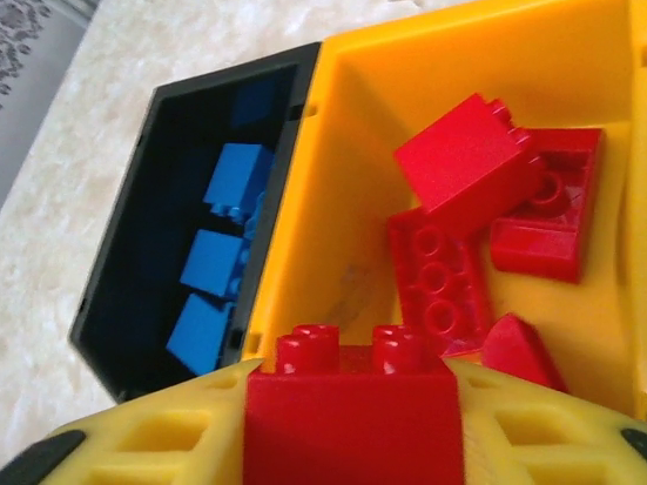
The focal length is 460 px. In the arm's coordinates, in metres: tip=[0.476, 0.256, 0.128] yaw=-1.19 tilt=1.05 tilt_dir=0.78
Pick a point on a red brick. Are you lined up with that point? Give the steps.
Red brick: pixel (350, 409)
Where the gripper would land if it went straight down: (353, 382)
Error right in the image ≈ 0.014 m
Error up in the image ≈ -0.007 m
Image right, in the arm's axes = (cos(yaw), sin(yaw)) = (cos(-1.19), sin(-1.19)) = (0.372, -0.928)
Image up, in the arm's axes = (-sin(yaw), cos(yaw)) = (0.928, 0.372)
Move = error right × image right + error up × image up = 0.014 × (0.372, -0.928) + (-0.007) × (0.928, 0.372) = (-0.001, -0.016) m
Goal = tip + move = (0.476, 0.256) + (-0.001, -0.016) = (0.475, 0.240) m
Distance to move = √((-0.001)² + (-0.016)²) = 0.016 m
Lined up (within 0.02 m)? 0.016 < 0.02, so yes
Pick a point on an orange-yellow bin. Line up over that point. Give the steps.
Orange-yellow bin: pixel (325, 190)
Where the gripper would land if it went straight down: (353, 382)
Error right in the image ≈ -0.039 m
Error up in the image ≈ 0.075 m
Image right, in the arm's axes = (cos(yaw), sin(yaw)) = (cos(-1.19), sin(-1.19)) = (0.372, -0.928)
Image up, in the arm's axes = (-sin(yaw), cos(yaw)) = (0.928, 0.372)
Move = error right × image right + error up × image up = -0.039 × (0.372, -0.928) + 0.075 × (0.928, 0.372) = (0.055, 0.064) m
Goal = tip + move = (0.476, 0.256) + (0.055, 0.064) = (0.531, 0.320) m
Distance to move = √(0.055² + 0.064²) = 0.084 m
Already lined up (within 0.02 m)? 0.084 ≥ 0.02, so no
